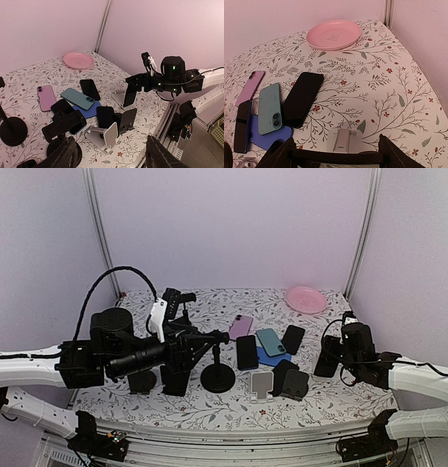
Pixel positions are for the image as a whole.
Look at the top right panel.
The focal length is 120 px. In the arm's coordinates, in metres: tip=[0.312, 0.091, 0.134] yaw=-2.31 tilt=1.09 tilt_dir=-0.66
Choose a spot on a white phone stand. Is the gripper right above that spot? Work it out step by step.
White phone stand: pixel (344, 141)
Where the gripper would land: (345, 150)
Offset right in the picture: about -0.001 m
Offset up in the picture: about 0.014 m
Picture right, in the arm's axes = (cos(yaw), sin(yaw)) = (cos(-2.31), sin(-2.31)) = (-0.674, -0.739)
Picture up, in the arm's axes = (-sin(yaw), cos(yaw)) = (0.739, -0.674)
Move = offset right * picture right + offset up * picture up = -0.001 * (-0.674, -0.739) + 0.014 * (0.739, -0.674) = (0.011, -0.009) m
New position = tip + move = (0.312, 0.091) + (0.011, -0.009) = (0.323, 0.082) m
Length of the move = sqrt(0.011^2 + (-0.009)^2) = 0.014 m
Lined up (within 0.02 m)? 0.014 < 0.02, so yes
